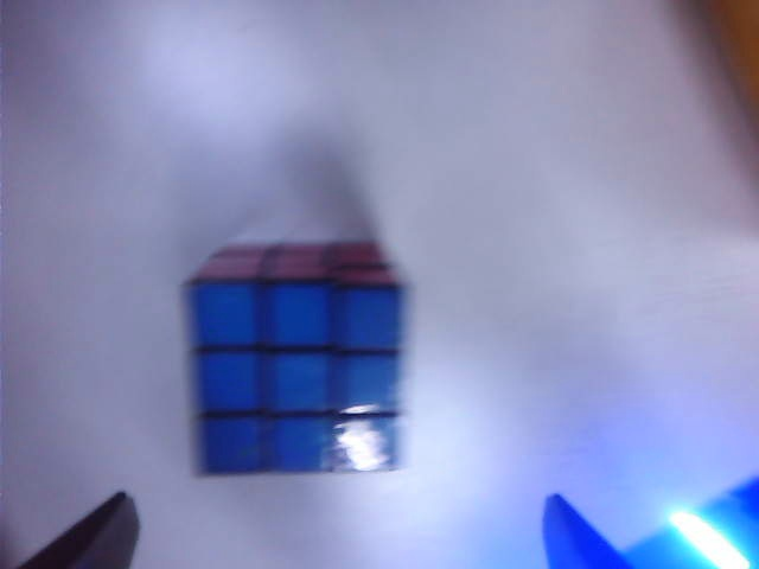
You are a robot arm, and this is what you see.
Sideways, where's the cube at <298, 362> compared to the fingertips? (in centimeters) Approximately 1.7cm left.
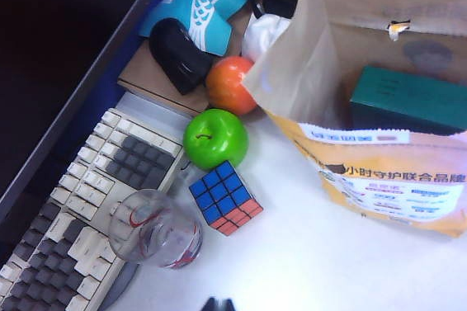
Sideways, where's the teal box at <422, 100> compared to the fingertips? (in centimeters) Approximately 14.3cm right.
